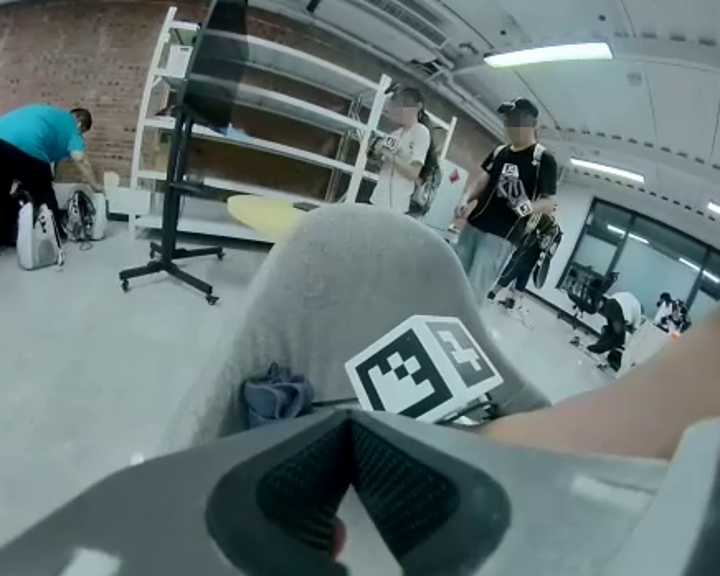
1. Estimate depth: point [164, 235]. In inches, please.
Its depth is about 45.7 inches.
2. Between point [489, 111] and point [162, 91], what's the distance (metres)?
I'd say 3.668 metres.
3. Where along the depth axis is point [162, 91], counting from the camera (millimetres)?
It's about 1540 millimetres away.
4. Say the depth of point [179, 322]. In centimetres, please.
Somewhere near 104.4 centimetres.
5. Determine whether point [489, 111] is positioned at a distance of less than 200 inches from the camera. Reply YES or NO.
YES.
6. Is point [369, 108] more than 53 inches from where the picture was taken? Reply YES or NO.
YES.
